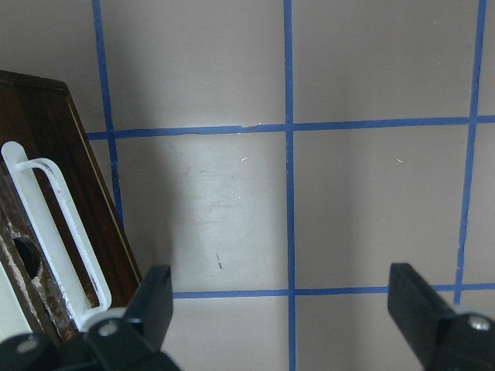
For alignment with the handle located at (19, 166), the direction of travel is left.
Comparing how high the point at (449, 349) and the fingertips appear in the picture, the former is lower.
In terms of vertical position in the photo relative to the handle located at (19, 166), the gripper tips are further down.
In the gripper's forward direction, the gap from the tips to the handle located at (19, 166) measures 164 mm.
